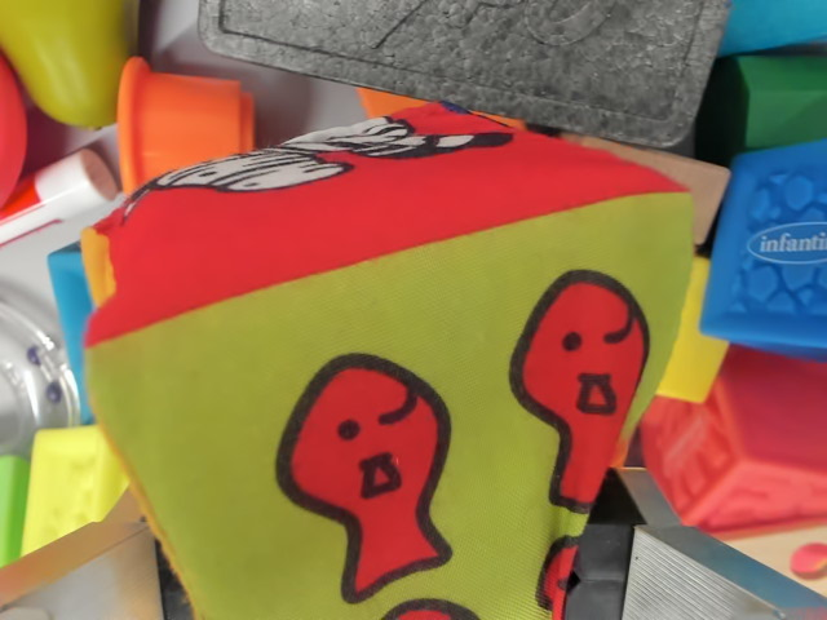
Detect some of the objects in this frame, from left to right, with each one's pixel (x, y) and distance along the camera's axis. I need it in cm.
- green block: [14, 470], 21.9 cm
- clear plastic container: [38, 385], 23.8 cm
- blue rubber block: [67, 274], 17.9 cm
- yellow-green plastic pear: [70, 56], 18.4 cm
- yellow block: [75, 478], 19.8 cm
- red and white marker: [79, 182], 21.2 cm
- orange plastic cup: [167, 122], 18.1 cm
- orange plastic cup: [375, 103], 20.4 cm
- gray rectangular plate: [622, 70], 15.7 cm
- yellow block: [695, 359], 20.5 cm
- wooden block: [707, 184], 18.6 cm
- green block: [751, 102], 18.7 cm
- red rubber block: [753, 454], 19.0 cm
- blue rubber block: [766, 289], 17.7 cm

